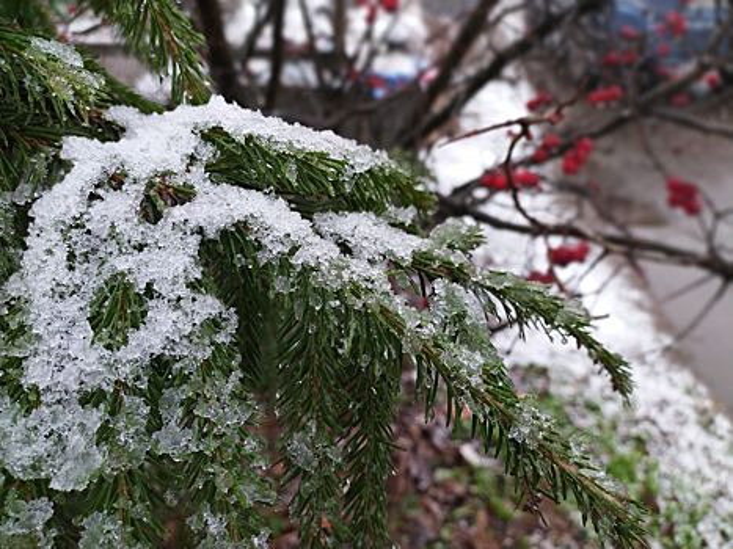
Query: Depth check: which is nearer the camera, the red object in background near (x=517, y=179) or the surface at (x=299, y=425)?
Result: surface at (x=299, y=425)
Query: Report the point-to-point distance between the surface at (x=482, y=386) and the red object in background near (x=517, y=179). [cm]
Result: 58.2
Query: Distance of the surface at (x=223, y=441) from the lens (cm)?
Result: 46.1
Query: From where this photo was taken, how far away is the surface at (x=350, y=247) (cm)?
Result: 50.2
